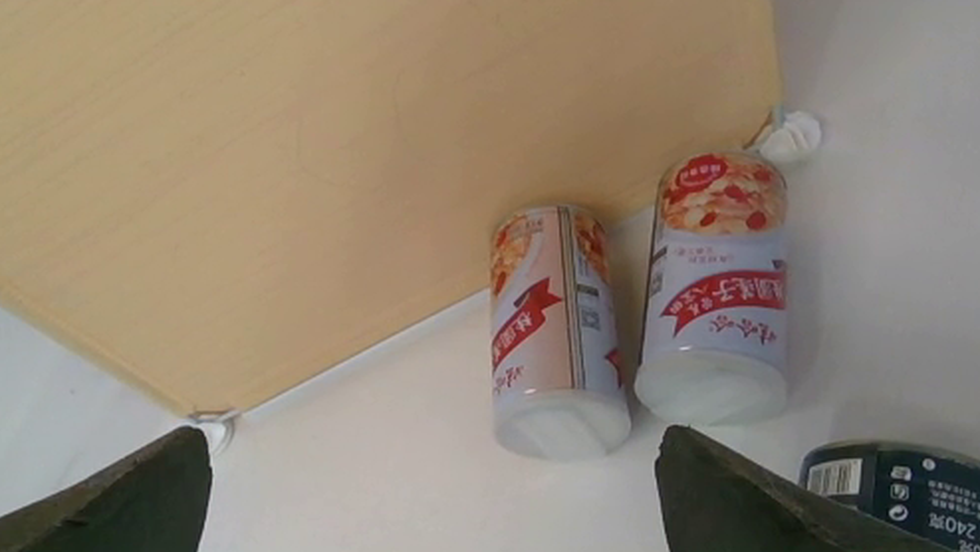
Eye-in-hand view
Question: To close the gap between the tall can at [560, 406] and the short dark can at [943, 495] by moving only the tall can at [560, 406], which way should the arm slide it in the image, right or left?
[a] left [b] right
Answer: [b] right

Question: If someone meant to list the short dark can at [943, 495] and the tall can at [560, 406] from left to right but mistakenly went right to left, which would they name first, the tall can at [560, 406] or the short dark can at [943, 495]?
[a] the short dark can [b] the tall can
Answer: [a] the short dark can

